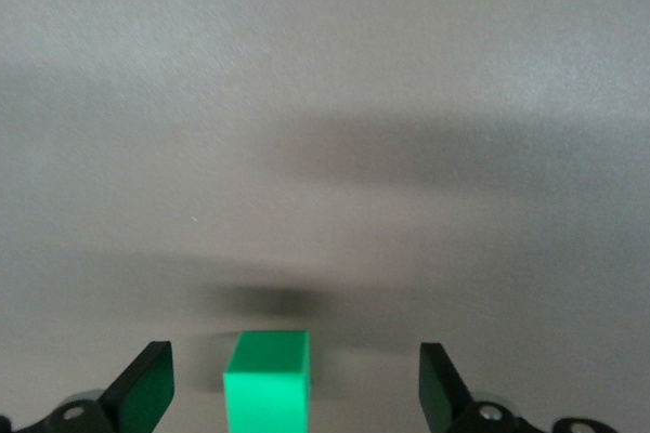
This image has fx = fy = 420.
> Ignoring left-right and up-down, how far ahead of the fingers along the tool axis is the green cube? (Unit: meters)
0.013 m.
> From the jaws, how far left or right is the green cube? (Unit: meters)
Left by 0.013 m.
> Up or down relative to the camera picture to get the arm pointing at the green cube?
Down.
